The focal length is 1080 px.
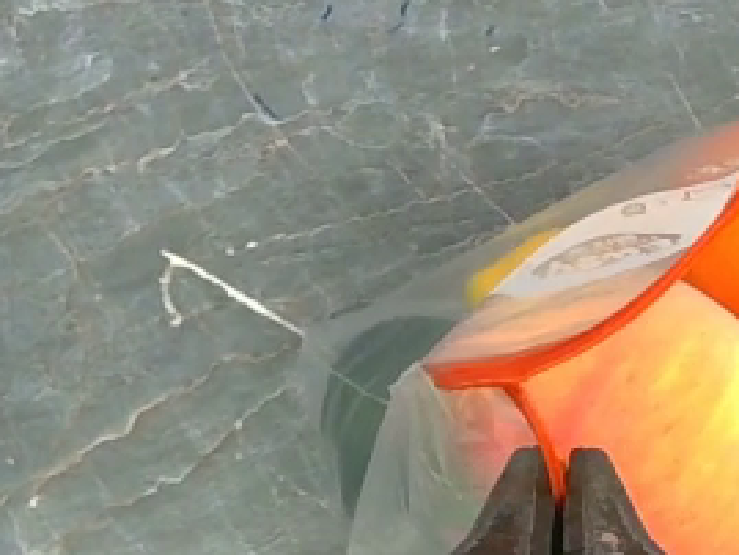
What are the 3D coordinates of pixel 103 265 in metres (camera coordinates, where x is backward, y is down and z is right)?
(-0.365, -0.003, -0.083)

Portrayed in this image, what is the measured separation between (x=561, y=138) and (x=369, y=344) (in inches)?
4.10

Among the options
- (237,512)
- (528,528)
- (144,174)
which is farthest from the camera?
(144,174)

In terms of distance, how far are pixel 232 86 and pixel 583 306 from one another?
22.6 centimetres

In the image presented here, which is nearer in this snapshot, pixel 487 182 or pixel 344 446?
pixel 344 446

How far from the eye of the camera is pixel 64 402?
1.155 feet

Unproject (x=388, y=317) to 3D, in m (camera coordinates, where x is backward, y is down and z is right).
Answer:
(-0.365, 0.014, 0.007)

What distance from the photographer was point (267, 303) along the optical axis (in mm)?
365

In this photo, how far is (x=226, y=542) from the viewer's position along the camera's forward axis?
34.3 cm

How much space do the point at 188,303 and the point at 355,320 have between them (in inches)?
2.10

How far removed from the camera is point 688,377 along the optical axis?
0.187 meters

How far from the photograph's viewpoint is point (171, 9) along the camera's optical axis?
391mm

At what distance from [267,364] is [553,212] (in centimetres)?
11.1

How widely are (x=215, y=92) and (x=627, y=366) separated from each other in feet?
0.762

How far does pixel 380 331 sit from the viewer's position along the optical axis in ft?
1.192

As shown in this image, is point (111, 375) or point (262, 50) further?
point (262, 50)

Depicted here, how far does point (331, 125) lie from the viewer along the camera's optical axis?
1.258 ft

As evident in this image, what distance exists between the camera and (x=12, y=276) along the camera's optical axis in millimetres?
362

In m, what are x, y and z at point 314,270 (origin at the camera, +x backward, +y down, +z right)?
(-0.369, -0.002, -0.017)

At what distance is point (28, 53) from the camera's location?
1.258 feet

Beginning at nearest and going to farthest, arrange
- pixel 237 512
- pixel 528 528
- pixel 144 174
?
1. pixel 528 528
2. pixel 237 512
3. pixel 144 174

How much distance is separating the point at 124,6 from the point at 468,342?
0.244 m

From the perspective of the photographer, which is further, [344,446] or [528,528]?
[344,446]
